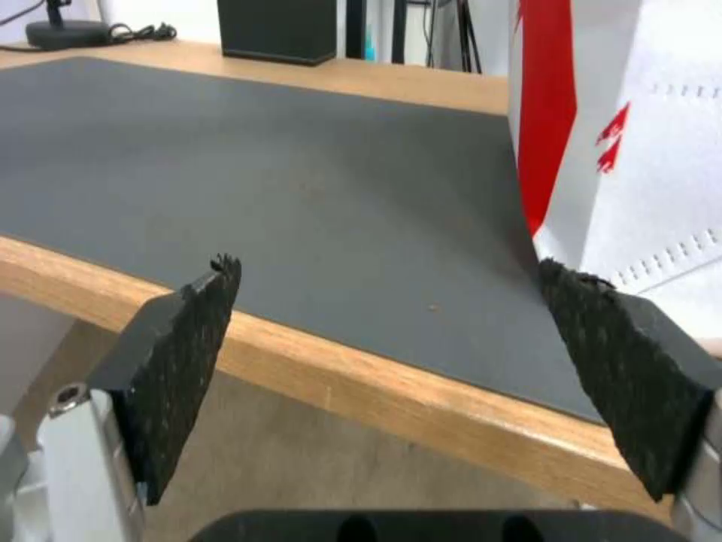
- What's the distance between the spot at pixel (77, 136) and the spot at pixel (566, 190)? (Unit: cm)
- approx 49.5 centimetres
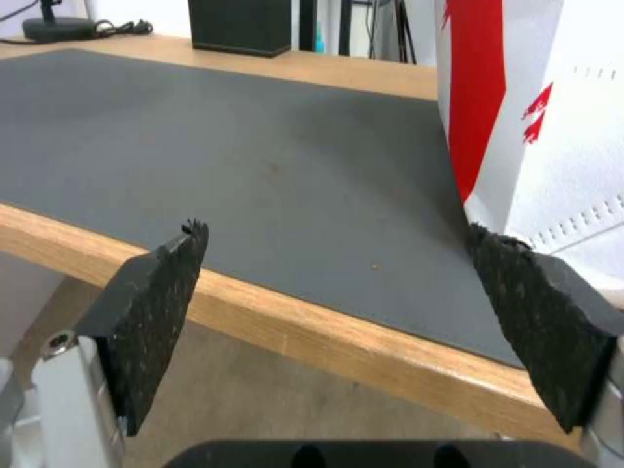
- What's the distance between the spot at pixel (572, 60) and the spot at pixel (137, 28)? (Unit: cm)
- approx 97.4 centimetres
